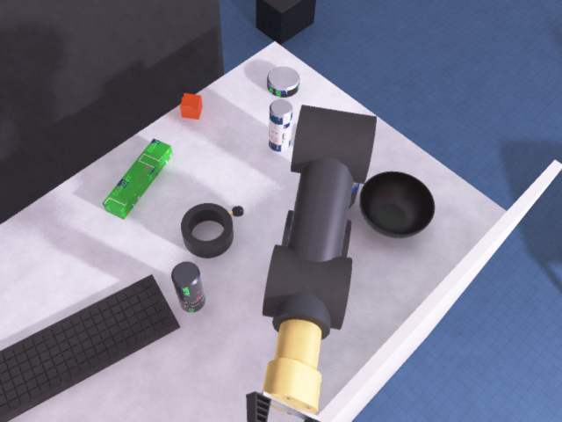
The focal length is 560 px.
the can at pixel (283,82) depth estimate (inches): 55.9
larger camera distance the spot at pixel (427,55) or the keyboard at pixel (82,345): spot at pixel (427,55)
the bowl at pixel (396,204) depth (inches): 50.4
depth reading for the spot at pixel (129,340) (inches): 42.5
